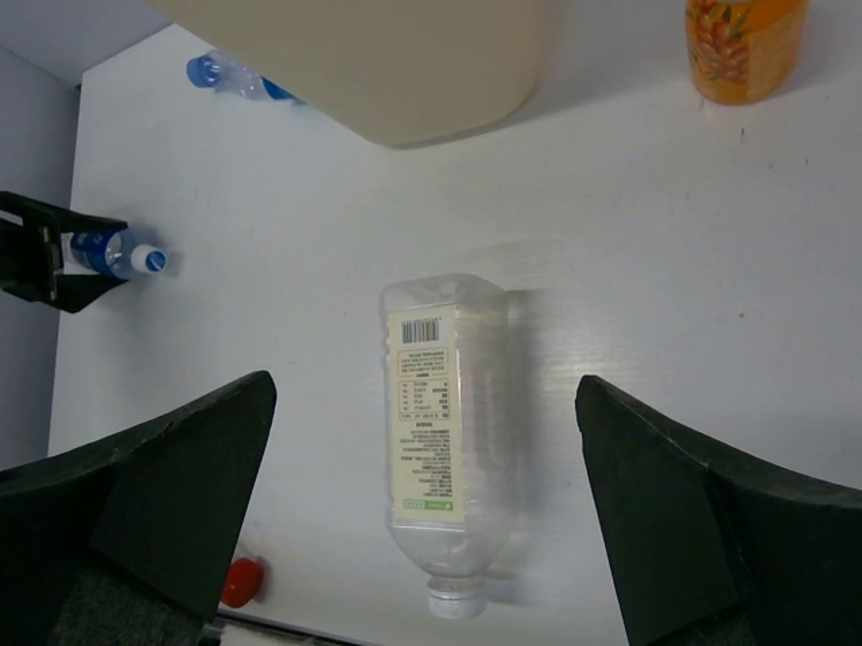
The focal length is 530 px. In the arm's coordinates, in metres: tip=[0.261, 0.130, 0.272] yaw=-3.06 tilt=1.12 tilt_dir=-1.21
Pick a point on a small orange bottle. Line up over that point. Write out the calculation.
Small orange bottle: at (744, 41)
Where the gripper would land: (619, 403)
Error right in the picture ≈ 0.095 m
Error up in the picture ≈ 0.194 m
Picture right, in the arm's axes = (cos(yaw), sin(yaw)) = (cos(-3.06), sin(-3.06)) = (-0.997, -0.082)
Picture up, in the arm's axes = (-sin(yaw), cos(yaw)) = (0.082, -0.997)
Move = error right × picture right + error up × picture up = 0.095 × (-0.997, -0.082) + 0.194 × (0.082, -0.997) = (-0.079, -0.201) m
New position = tip + move = (0.261, 0.130) + (-0.079, -0.201) = (0.182, -0.071) m
Distance to move = √((-0.079)² + (-0.201)²) = 0.216 m
Lined up already (within 0.02 m)? 0.216 ≥ 0.02, so no
